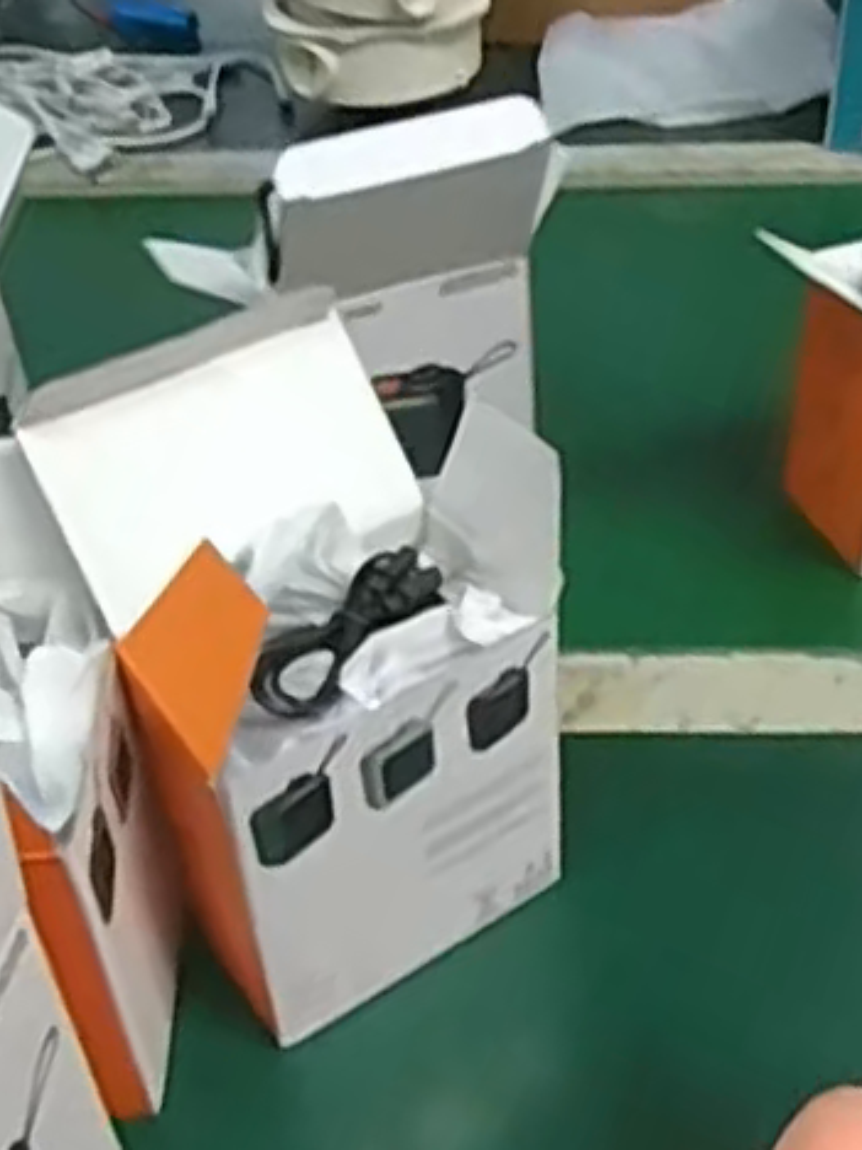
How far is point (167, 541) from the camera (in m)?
0.338
